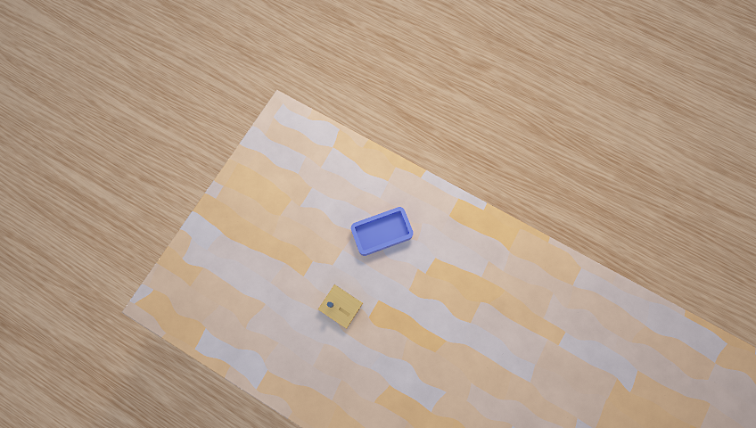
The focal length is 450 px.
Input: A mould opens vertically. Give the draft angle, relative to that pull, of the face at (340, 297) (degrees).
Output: Approximately 90°
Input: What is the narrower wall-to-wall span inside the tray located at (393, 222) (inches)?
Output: Approximately 2.0 in
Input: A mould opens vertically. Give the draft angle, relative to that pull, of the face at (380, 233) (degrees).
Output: Approximately 90°
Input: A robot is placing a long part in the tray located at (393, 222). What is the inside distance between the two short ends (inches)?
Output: Approximately 3.8 in
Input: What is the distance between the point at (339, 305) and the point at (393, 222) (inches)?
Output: Approximately 7.5 in
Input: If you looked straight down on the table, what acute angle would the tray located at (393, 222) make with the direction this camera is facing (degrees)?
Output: Approximately 70°
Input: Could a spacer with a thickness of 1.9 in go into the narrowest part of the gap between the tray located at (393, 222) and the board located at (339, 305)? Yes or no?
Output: Yes
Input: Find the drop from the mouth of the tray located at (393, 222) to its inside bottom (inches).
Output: Approximately 0.5 in
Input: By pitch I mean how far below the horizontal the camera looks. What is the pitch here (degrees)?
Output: Approximately 76°
